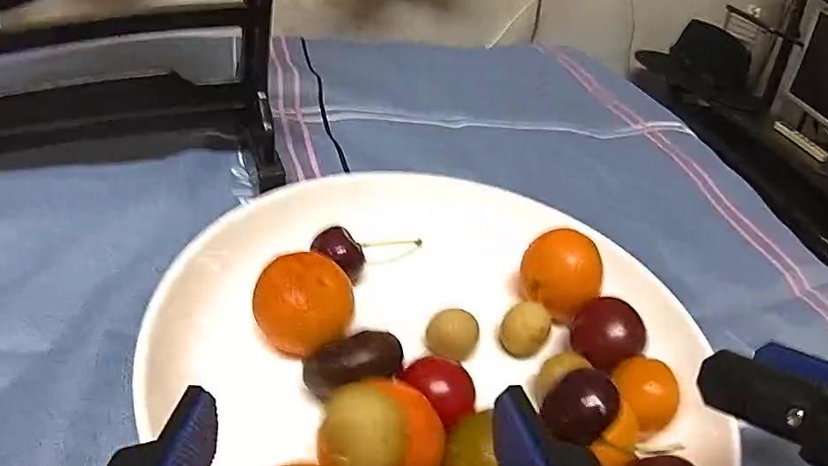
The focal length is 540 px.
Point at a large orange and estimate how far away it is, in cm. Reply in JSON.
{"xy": [304, 300], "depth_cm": 21.1}
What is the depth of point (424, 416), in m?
0.17
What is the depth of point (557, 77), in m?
0.56
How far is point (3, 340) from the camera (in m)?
0.22
